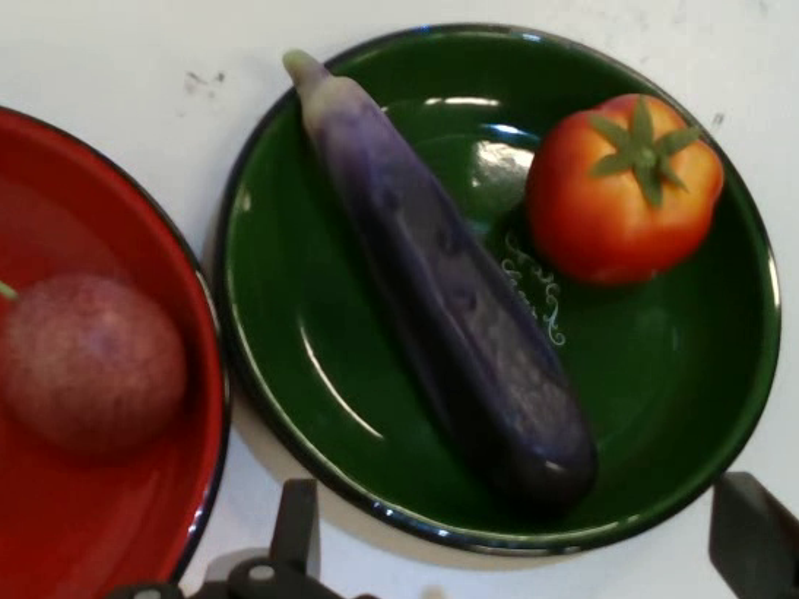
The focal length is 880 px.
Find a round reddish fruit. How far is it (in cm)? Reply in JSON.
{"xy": [89, 364], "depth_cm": 28.5}
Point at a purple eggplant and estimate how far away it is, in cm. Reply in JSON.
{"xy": [457, 285], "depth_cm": 33.0}
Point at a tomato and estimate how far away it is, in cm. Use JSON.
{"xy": [624, 189], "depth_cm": 32.5}
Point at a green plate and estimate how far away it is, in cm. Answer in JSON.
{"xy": [669, 380], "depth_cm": 36.6}
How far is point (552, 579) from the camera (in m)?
0.337
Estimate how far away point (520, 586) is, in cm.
33.5
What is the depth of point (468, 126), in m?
0.395
